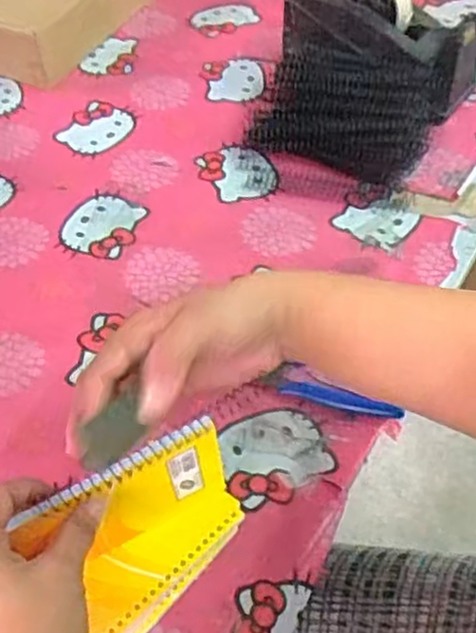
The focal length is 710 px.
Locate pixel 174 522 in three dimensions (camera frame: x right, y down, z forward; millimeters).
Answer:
(-41, 133, 460)

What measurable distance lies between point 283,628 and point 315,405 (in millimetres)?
158

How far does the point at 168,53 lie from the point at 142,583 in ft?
2.026

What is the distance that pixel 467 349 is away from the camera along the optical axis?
15.54 inches

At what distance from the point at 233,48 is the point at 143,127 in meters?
0.163

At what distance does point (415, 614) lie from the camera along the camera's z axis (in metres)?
0.461

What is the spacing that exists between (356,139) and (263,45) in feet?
0.711

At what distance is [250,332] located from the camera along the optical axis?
0.397 m

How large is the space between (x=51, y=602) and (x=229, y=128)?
1.699 ft

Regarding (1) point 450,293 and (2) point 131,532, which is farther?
(2) point 131,532

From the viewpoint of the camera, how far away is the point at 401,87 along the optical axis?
0.684 metres

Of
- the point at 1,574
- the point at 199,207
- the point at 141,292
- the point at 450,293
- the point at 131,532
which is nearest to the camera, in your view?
the point at 1,574

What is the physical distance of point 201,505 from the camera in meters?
0.463

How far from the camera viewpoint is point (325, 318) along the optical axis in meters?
0.406

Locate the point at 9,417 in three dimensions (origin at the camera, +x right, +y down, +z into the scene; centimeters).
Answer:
(-17.7, 7.8, 54.7)

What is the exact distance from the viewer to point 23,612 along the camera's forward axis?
33.8 centimetres

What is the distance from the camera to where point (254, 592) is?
457 mm

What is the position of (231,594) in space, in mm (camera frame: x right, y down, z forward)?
(-4, 179, 459)

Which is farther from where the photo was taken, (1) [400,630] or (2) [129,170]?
(2) [129,170]

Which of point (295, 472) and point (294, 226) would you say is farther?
point (294, 226)

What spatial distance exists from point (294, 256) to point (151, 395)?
299 mm

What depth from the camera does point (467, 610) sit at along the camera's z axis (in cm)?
45.3

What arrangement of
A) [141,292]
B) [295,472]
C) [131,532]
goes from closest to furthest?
[131,532] → [295,472] → [141,292]
